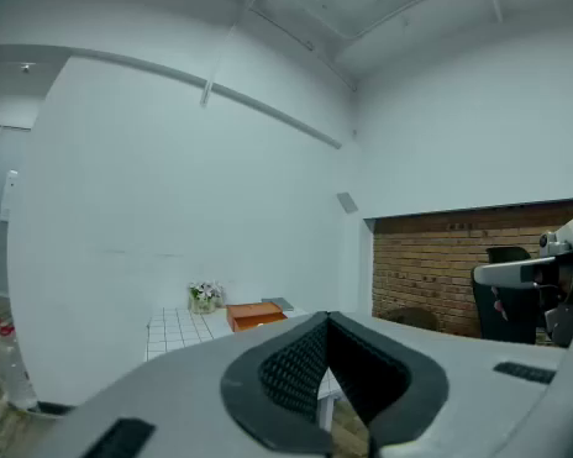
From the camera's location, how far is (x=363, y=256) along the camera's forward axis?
5.301 feet

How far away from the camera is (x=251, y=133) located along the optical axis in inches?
49.12

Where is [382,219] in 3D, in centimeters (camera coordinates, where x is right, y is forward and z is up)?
(90.4, 161.8, 9.2)

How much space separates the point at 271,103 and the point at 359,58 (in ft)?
4.21

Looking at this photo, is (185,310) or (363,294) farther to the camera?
(363,294)

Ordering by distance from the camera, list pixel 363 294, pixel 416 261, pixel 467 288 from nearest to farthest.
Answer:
pixel 467 288
pixel 416 261
pixel 363 294

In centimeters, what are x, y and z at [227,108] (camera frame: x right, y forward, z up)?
(-42.9, 115.0, 81.8)

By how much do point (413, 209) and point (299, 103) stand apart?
1291 millimetres

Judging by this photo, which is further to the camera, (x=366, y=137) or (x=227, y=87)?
(x=366, y=137)

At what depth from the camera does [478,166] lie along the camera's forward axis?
81.8 cm

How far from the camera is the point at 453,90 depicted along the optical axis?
2.983 ft

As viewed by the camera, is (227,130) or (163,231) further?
(227,130)

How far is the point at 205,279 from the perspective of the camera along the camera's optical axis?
1078 millimetres

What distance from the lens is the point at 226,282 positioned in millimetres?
1143

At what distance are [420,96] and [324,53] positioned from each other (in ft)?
3.66

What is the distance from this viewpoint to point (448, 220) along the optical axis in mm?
1090

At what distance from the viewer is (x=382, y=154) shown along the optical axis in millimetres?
1477

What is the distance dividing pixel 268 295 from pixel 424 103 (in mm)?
2023

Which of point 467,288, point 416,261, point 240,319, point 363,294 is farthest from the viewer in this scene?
point 363,294

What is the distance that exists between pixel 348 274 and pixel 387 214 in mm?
658

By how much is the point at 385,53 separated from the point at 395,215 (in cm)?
177.7

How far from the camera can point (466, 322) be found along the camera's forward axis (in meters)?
0.89

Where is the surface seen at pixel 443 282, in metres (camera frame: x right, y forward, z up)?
(1.170, 1.080, -0.425)
